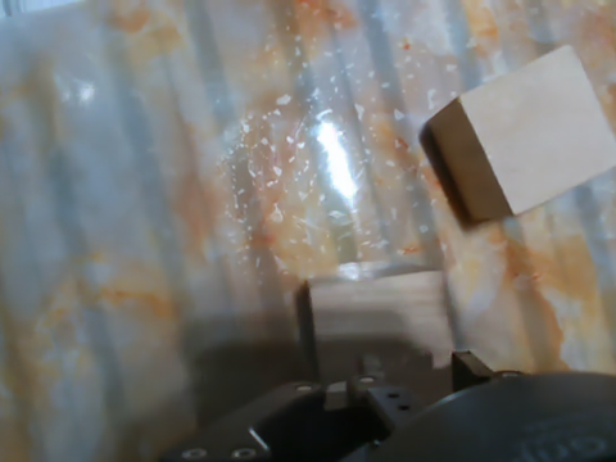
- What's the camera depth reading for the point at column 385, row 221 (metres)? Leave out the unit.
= 0.314
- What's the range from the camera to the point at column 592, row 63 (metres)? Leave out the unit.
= 0.322
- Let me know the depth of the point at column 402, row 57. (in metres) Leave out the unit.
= 0.316
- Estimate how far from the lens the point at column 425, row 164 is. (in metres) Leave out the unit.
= 0.315
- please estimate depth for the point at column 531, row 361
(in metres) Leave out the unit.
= 0.316
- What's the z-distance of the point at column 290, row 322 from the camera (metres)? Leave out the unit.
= 0.309
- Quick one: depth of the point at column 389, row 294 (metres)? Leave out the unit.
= 0.252
